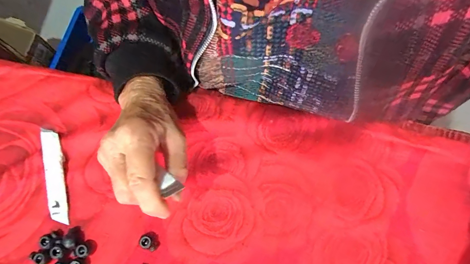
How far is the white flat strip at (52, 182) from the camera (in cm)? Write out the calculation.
Edge pixels: (50, 130), (60, 223)
Real size ≈ 10.2 cm
Apparent size = √((60 - 50)² + (223 - 130)²) = 94 px
Focal length ≈ 270 px
Distance = focal length × real size / apparent size = 270 × 10.2 / 94 = 29.3 cm
